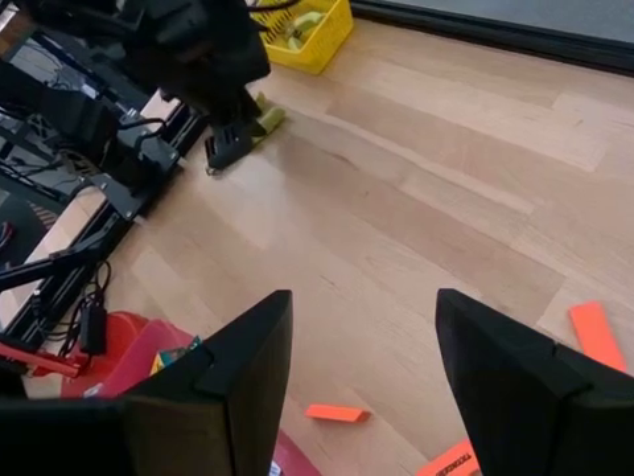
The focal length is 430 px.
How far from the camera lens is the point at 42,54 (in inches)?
101.05

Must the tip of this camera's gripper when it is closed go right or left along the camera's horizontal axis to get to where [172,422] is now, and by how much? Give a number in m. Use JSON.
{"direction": "left", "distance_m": 0.027}

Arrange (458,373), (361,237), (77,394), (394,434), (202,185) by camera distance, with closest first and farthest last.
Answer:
(458,373) < (394,434) < (361,237) < (77,394) < (202,185)

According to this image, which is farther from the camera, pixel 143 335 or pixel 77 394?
pixel 77 394

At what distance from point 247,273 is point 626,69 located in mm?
434

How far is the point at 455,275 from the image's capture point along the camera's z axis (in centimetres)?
38.9

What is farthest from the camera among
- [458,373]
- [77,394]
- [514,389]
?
[77,394]

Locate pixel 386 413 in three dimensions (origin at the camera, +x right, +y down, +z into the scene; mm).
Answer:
(61, 152, 371)

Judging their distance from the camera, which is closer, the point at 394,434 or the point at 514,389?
the point at 514,389

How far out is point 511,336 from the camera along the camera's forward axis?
0.077 metres

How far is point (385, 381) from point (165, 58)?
0.356 meters

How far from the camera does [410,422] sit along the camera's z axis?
358 mm

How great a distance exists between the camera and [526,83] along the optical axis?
42.9 centimetres

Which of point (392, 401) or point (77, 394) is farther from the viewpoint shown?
point (77, 394)

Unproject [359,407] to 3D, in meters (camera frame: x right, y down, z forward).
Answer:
(0.039, 0.152, 0.383)

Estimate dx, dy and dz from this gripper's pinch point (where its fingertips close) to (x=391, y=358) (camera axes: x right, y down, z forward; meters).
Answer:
(0.054, 0.091, 0.277)

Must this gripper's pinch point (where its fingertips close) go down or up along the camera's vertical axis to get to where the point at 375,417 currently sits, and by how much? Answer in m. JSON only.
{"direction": "down", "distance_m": 0.138}

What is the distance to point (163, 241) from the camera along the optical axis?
606 mm

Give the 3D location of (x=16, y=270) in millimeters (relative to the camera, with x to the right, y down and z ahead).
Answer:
(-407, 44, 588)

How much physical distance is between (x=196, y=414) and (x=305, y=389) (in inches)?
15.35

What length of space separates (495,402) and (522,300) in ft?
1.020

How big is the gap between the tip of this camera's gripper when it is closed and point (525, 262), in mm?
304

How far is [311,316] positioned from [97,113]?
372 millimetres

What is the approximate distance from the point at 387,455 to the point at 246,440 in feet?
1.098

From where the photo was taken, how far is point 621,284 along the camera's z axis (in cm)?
32.2

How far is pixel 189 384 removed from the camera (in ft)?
0.199

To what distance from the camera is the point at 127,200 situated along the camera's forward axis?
64.3cm
